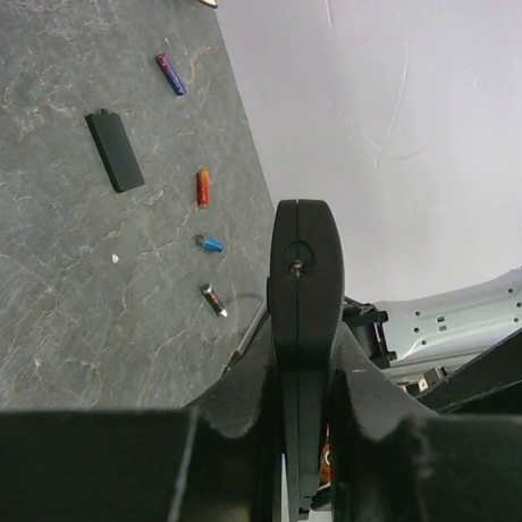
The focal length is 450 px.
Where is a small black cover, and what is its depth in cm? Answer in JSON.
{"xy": [106, 125], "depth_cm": 32.3}
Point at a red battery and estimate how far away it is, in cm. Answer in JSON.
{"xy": [203, 178], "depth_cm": 47.4}
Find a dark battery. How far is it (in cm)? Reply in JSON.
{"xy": [161, 59], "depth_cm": 43.6}
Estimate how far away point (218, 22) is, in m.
0.692
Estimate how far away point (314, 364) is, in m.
0.078
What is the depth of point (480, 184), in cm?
76.2
